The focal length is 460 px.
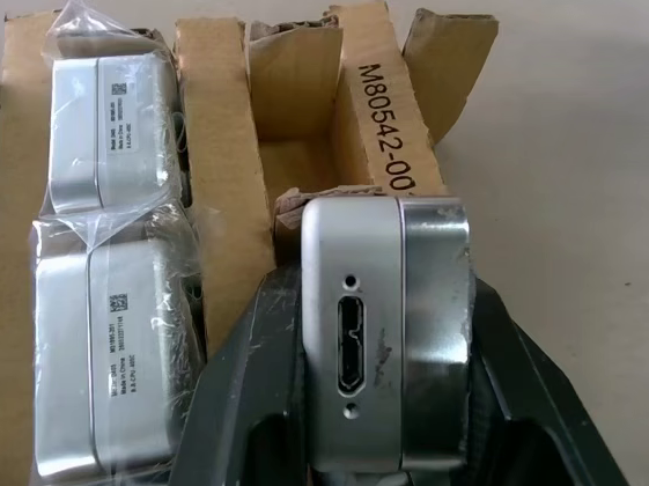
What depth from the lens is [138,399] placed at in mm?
72

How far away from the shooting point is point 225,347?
0.232ft

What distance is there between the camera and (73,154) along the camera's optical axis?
91 millimetres

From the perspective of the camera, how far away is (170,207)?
0.088 meters

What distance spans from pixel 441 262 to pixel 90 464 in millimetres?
61

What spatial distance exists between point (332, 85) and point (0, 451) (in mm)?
110

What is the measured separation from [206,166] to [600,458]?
8.8 centimetres

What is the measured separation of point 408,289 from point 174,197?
5.1cm

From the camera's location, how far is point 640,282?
150mm

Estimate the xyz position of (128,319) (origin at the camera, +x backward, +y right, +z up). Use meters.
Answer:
(-0.077, -0.033, -0.013)

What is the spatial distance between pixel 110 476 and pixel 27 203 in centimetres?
6.0

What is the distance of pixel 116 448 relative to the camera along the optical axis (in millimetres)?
69

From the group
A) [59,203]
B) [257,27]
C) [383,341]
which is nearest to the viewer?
[383,341]

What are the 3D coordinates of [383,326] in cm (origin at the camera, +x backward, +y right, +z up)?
(-6.5, 0.8, -1.2)

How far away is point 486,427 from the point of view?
6.1 cm

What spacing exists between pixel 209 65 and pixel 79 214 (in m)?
0.053

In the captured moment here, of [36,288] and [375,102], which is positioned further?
[375,102]

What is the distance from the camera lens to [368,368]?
0.065 meters

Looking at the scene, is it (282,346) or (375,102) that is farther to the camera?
(375,102)

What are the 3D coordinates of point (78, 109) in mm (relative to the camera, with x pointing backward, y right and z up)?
(-96, -52, 29)

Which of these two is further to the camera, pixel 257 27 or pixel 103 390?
pixel 257 27

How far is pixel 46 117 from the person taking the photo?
4.16 inches

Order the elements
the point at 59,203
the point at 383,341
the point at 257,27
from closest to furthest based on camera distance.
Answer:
the point at 383,341
the point at 59,203
the point at 257,27
